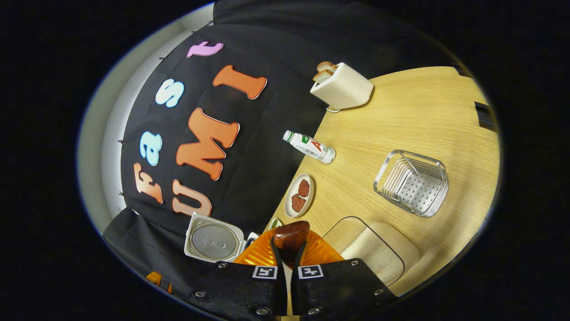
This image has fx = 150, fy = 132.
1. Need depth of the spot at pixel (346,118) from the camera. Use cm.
48.2 cm.
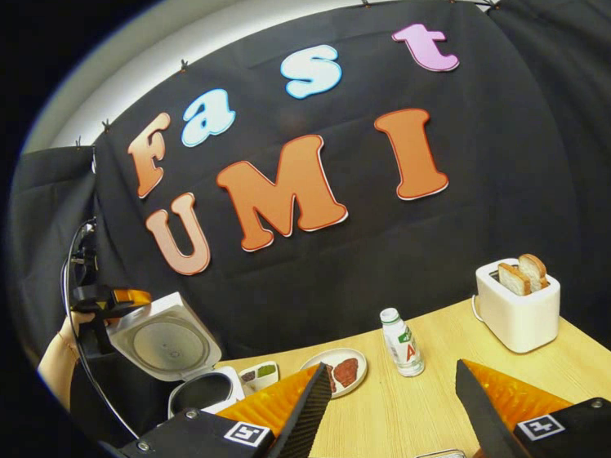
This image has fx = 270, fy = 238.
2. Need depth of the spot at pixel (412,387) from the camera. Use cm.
41.1 cm.
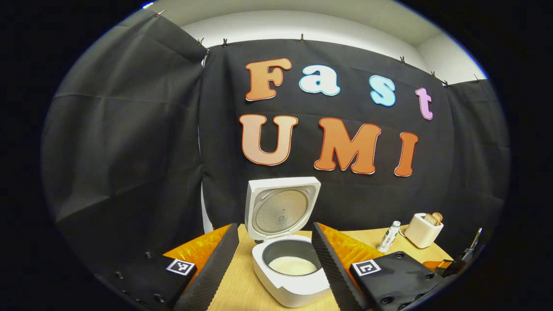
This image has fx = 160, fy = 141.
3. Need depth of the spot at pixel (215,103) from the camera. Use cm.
87.5 cm.
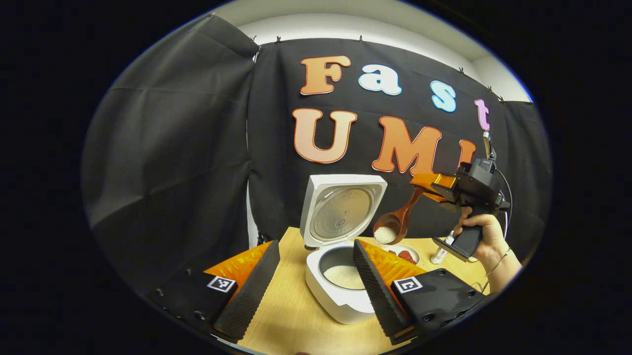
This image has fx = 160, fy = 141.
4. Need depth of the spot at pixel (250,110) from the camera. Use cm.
77.0 cm.
